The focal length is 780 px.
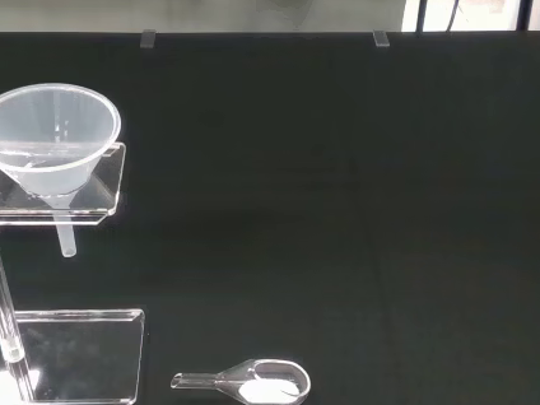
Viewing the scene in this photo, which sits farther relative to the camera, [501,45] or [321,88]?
[501,45]

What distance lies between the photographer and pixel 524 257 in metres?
0.73

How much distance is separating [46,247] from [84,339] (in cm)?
12.3

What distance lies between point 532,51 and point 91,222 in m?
0.75

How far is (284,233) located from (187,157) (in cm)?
15.7

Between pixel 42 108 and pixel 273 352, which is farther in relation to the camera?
pixel 273 352

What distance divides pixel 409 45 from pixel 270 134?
0.28 meters

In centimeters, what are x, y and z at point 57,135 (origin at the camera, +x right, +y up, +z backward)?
(-14.3, 4.5, -52.3)

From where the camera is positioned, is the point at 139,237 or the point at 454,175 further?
the point at 454,175

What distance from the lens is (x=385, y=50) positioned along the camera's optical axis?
3.378ft

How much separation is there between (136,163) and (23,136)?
306 mm

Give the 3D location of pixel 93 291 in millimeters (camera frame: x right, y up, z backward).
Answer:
(-155, -78, -677)

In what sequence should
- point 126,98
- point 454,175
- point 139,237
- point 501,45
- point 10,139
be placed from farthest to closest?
point 501,45
point 126,98
point 454,175
point 139,237
point 10,139

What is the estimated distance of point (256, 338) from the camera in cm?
64.4

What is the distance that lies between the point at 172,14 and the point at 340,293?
0.78 meters

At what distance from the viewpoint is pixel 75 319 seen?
2.134 feet

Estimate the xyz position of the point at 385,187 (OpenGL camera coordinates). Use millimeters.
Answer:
(119, 15, -807)

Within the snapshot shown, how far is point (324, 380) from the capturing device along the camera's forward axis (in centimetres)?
61.4

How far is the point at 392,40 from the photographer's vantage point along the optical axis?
1.05 metres

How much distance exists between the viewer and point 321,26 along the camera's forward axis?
135.3 centimetres

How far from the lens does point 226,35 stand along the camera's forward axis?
105.0 centimetres

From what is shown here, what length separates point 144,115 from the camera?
0.89 metres

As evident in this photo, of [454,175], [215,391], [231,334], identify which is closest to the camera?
[215,391]
